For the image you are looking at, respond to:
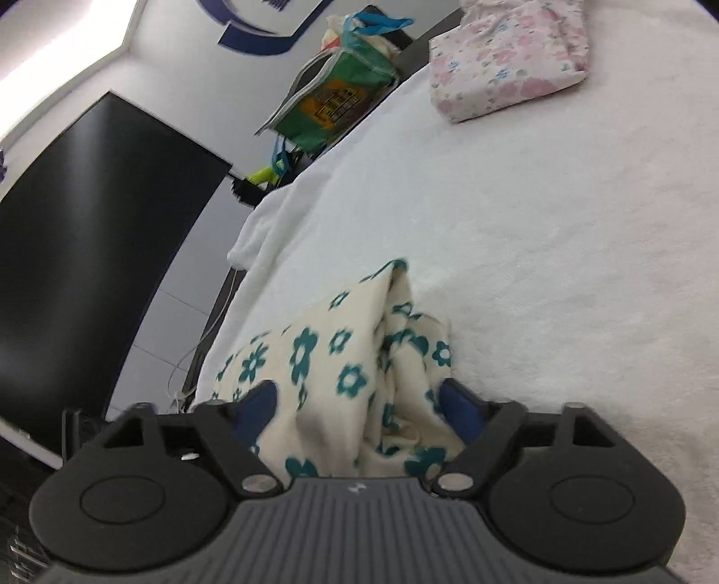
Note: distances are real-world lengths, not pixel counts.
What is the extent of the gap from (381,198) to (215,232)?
2.217 meters

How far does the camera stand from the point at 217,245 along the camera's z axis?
7.266 feet

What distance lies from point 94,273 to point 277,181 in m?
1.537

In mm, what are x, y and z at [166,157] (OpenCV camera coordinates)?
(-1482, -1142, 2076)

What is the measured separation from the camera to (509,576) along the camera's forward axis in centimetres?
3.2

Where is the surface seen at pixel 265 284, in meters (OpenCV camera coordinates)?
(-0.149, -0.034, 0.513)

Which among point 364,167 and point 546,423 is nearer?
point 546,423

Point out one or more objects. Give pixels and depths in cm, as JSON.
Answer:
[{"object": "pink folded garment", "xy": [508, 59], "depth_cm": 19.7}]

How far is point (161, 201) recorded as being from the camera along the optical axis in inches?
78.23

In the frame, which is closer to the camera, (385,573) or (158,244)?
(385,573)

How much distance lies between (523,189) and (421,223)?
0.089 meters

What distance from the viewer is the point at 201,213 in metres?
2.179

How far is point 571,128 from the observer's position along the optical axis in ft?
0.534

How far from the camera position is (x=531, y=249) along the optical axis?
15.8cm

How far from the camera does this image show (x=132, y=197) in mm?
1848

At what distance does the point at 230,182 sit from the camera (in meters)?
2.411

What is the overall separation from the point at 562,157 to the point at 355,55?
551 millimetres

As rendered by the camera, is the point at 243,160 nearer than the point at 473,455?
No
